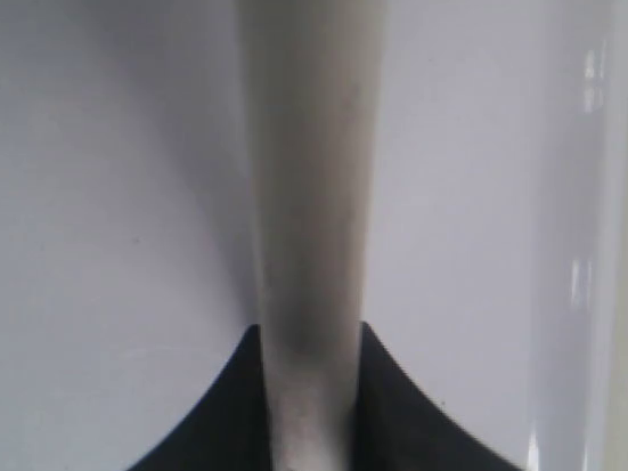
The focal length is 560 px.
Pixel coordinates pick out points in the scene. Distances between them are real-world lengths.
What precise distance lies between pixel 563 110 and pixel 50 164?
12.0 cm

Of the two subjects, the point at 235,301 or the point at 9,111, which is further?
the point at 235,301

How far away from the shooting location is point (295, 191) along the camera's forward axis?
4.39 inches

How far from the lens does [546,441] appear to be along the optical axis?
17.9cm

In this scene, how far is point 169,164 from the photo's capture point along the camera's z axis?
11.6 centimetres

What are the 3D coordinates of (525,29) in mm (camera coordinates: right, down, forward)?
(49, -48, 131)

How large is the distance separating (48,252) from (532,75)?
4.59 inches

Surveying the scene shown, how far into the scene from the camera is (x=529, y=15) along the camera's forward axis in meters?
0.130

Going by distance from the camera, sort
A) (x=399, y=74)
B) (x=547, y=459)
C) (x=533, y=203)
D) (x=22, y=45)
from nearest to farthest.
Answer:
(x=22, y=45)
(x=399, y=74)
(x=533, y=203)
(x=547, y=459)

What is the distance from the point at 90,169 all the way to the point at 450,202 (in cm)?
8.4

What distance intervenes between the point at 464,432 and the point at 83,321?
0.271ft

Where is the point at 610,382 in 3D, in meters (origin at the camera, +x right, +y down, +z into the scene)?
(0.095, 0.047, 0.187)

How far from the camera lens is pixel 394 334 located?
148mm

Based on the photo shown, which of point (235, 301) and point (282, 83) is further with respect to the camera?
point (235, 301)

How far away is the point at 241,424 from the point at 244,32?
66 millimetres

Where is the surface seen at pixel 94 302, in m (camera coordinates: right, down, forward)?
(-0.047, 0.014, 0.121)

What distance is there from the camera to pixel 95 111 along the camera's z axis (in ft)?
0.357

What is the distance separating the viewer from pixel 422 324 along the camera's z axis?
15.0cm

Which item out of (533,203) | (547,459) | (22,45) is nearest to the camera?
(22,45)

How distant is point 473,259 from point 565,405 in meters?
0.065

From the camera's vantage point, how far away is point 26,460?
12.7 cm

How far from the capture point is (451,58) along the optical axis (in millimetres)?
127

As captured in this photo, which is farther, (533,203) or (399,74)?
(533,203)
